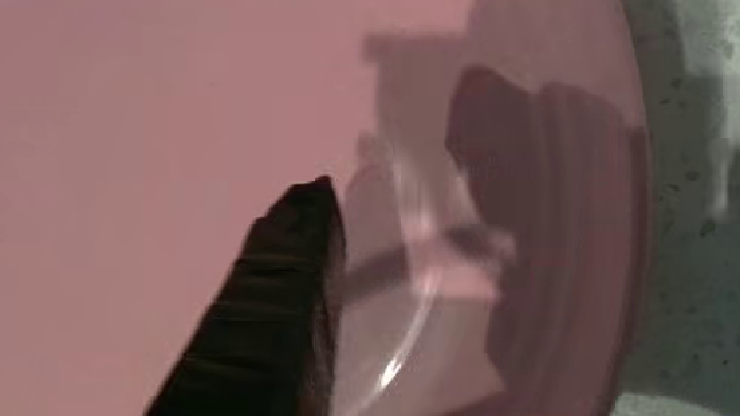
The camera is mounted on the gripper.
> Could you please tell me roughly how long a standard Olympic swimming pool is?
A standard Olympic swimming pool is 50 metres long.
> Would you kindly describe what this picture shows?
A dark, ridged gripper finger is held over a shiny, smooth round-edged item with shadows and reflections on it, which rests on a speckled surface.
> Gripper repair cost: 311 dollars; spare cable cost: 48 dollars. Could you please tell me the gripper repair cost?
The gripper repair cost is 311 dollars.
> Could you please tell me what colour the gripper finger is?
The gripper finger is black or very dark brown.
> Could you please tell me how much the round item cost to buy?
I'm sorry, but I can't tell its price from the photo.
> From where this photo was taken, how far away is the point at (378,87)?
17.7 cm
